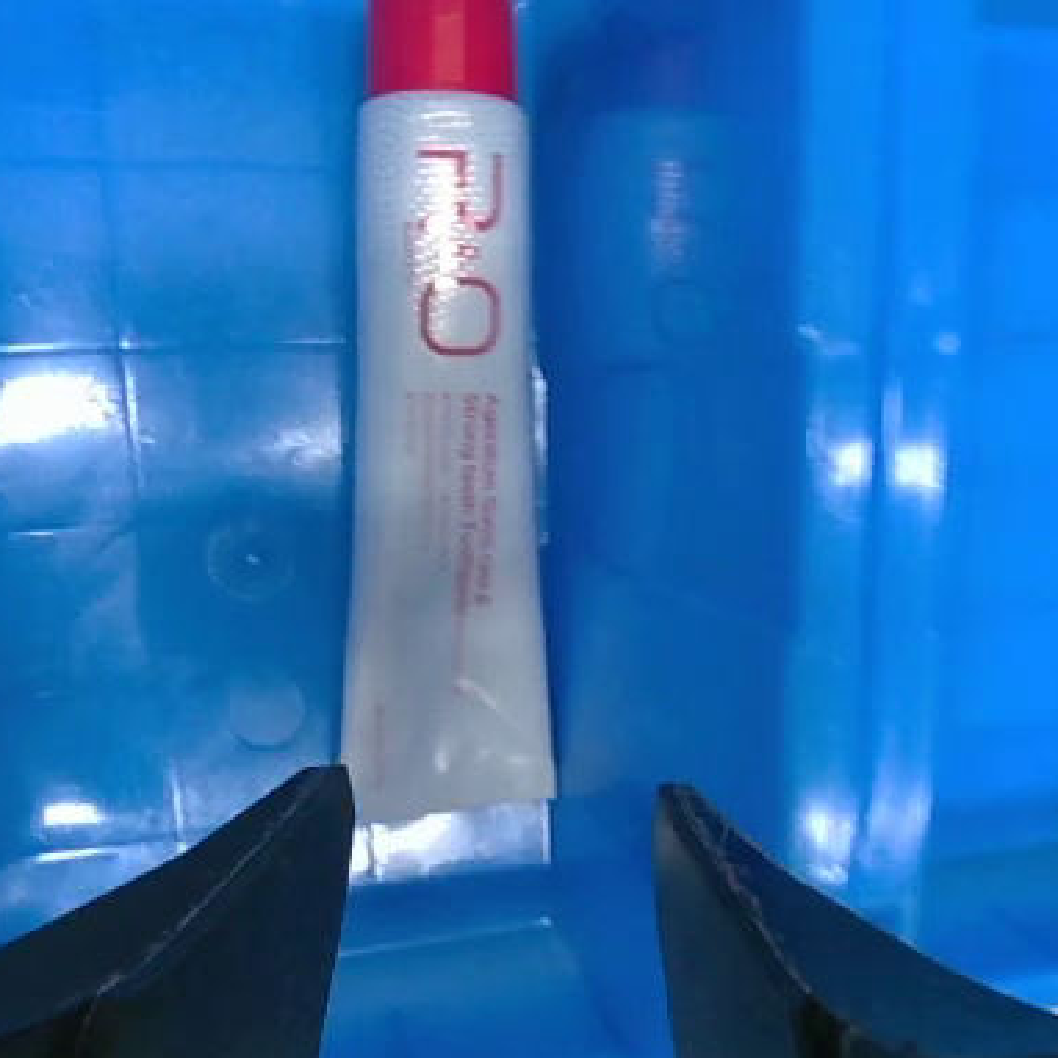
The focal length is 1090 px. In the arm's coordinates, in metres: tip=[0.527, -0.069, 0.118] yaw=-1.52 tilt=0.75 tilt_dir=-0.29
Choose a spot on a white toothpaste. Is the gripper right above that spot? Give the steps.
White toothpaste: at (444, 679)
Where the gripper would land: (402, 689)
Error right in the image ≈ 0.008 m
Error up in the image ≈ 0.002 m
Image right, in the arm's axes = (cos(yaw), sin(yaw)) = (cos(-1.52), sin(-1.52)) = (0.051, -0.999)
Image up, in the arm's axes = (-sin(yaw), cos(yaw)) = (0.999, 0.051)
Move = error right × image right + error up × image up = 0.008 × (0.051, -0.999) + 0.002 × (0.999, 0.051) = (0.002, -0.008) m
Goal = tip + move = (0.527, -0.069) + (0.002, -0.008) = (0.529, -0.077) m
Distance to move = √(0.002² + (-0.008)²) = 0.008 m
Lined up (within 0.02 m)? 0.008 < 0.02, so yes
